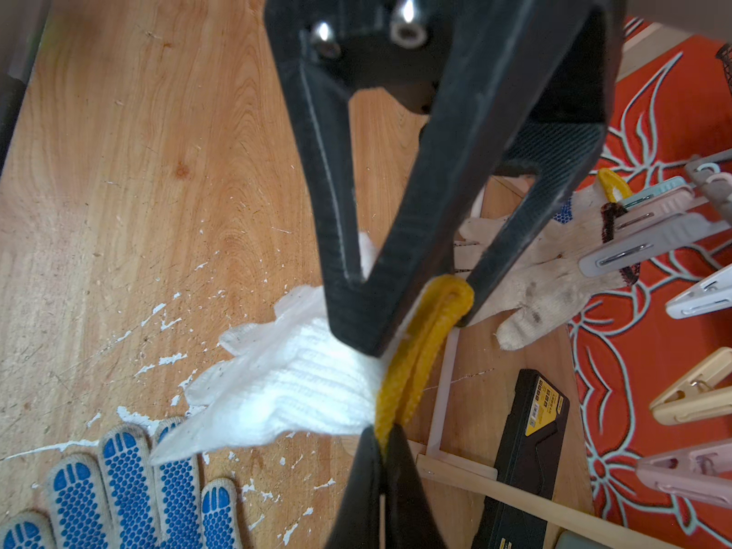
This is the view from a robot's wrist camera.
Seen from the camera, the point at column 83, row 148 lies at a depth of 28.0 centimetres.
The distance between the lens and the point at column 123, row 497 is 24.5 centimetres.
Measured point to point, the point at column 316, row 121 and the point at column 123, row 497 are 30.8 centimetres apart.
